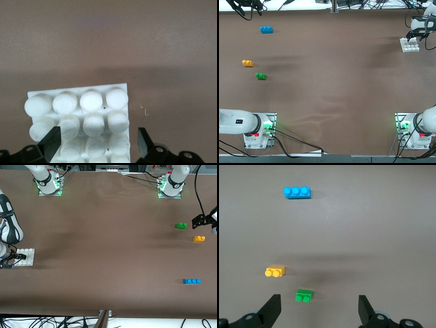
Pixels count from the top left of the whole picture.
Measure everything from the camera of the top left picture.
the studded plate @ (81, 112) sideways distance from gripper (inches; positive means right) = -1.0
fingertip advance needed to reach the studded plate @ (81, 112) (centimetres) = 1.4
